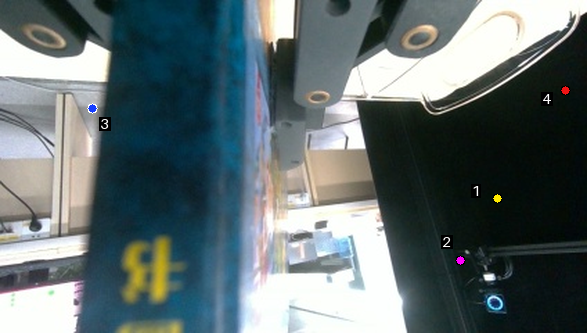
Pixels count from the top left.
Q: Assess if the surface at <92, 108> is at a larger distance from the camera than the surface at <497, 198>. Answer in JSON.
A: {"answer": true}
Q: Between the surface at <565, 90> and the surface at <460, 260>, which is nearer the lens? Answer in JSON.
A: {"answer": "surface at <565, 90>"}
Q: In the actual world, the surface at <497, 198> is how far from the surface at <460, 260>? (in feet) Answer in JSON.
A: {"answer_ft": 1.1}
